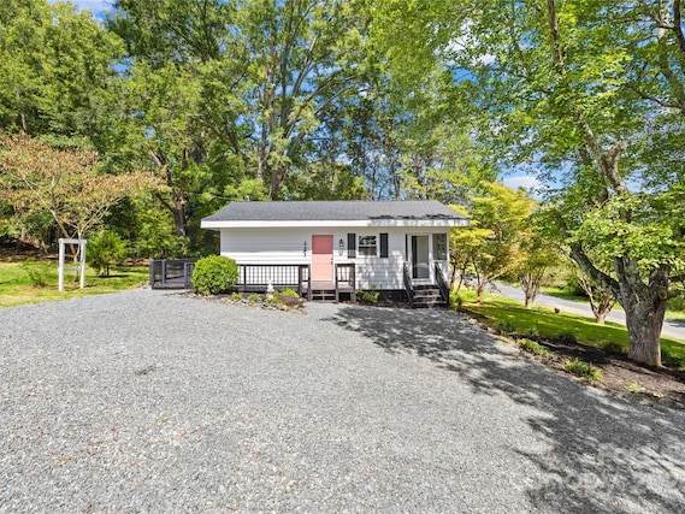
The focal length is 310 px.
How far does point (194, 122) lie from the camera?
60.8 feet

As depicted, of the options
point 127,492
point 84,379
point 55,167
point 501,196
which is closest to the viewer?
point 127,492

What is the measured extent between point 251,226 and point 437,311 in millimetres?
7316

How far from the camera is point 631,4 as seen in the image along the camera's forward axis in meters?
6.64

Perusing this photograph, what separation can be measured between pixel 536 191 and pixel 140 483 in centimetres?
961

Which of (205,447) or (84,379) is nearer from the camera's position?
(205,447)

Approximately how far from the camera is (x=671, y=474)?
10.6 feet

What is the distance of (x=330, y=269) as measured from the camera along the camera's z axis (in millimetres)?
12126

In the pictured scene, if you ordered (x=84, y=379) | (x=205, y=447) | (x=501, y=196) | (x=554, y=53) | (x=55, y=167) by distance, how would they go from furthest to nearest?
(x=501, y=196) > (x=55, y=167) > (x=554, y=53) > (x=84, y=379) > (x=205, y=447)

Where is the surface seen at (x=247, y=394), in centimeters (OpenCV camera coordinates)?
(-122, 176, 394)

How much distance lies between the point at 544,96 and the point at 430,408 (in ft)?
19.8

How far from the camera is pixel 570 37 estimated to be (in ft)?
18.7

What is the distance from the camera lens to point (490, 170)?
834 cm

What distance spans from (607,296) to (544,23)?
1141 cm

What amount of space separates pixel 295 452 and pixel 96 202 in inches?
483

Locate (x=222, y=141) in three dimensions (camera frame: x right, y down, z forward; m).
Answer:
(-8.23, -7.88, 20.94)

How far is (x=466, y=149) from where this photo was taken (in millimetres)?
20560

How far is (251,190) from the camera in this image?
17.9m

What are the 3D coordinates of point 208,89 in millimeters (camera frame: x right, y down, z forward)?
(-7952, -9938, 18230)

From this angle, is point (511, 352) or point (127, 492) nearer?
point (127, 492)

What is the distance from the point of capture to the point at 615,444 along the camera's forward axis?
365 centimetres

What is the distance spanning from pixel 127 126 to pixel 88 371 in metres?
19.1
